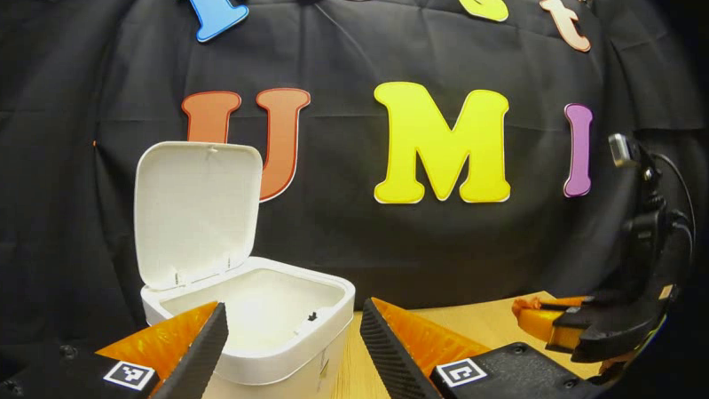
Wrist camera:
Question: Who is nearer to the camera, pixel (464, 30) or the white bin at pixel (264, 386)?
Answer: The white bin at pixel (264, 386).

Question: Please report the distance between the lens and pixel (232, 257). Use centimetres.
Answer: 35.8 cm.

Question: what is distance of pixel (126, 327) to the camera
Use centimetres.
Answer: 52.2 cm.

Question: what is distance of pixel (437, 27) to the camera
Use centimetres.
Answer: 58.4 cm.

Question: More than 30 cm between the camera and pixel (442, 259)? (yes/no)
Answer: Yes.

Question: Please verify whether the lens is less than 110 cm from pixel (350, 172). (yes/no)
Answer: Yes.

